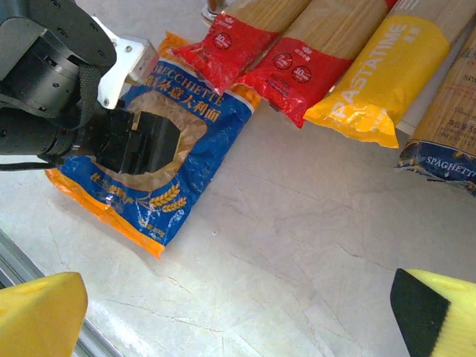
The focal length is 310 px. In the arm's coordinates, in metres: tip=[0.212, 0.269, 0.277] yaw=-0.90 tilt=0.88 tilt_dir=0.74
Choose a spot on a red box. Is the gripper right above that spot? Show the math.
Red box: pixel (221, 54)
Where the gripper would land: (258, 303)
Gap right in the image ≈ -0.028 m
Gap up in the image ≈ 0.244 m
Image right, in the arm's axes = (cos(yaw), sin(yaw)) = (cos(-0.90), sin(-0.90)) = (0.622, -0.783)
Image up, in the arm's axes = (-sin(yaw), cos(yaw)) = (0.783, 0.622)
Move = gap right * image right + gap up * image up = -0.028 * (0.622, -0.783) + 0.244 * (0.783, 0.622) = (0.174, 0.174) m
New position = tip + move = (0.212, 0.269) + (0.174, 0.174) = (0.386, 0.443) m
Distance to move = sqrt(0.174^2 + 0.174^2) = 0.246 m
Lined up (within 0.02 m)? 0.246 >= 0.02, so no
